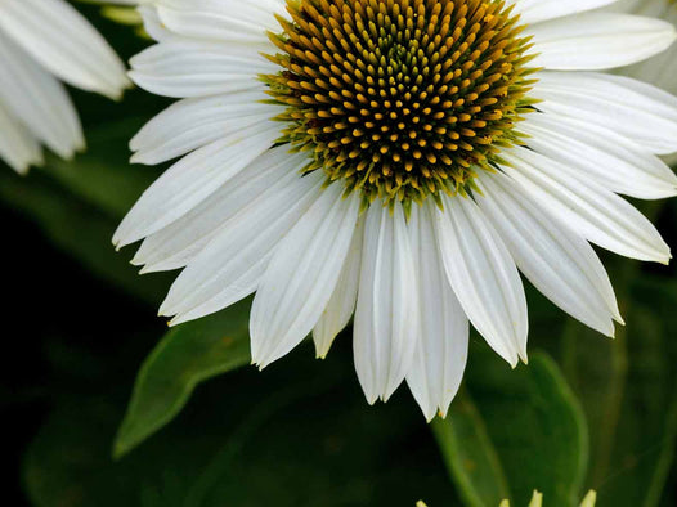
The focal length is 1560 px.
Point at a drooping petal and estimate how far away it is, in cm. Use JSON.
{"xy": [385, 305], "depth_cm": 25.5}
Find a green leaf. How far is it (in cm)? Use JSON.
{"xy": [183, 371], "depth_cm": 27.5}
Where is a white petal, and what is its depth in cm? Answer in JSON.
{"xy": [435, 324], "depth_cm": 25.7}
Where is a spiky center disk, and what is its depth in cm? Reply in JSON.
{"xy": [399, 73], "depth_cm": 26.4}
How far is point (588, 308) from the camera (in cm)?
25.5
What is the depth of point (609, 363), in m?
0.328
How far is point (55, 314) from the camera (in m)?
0.355
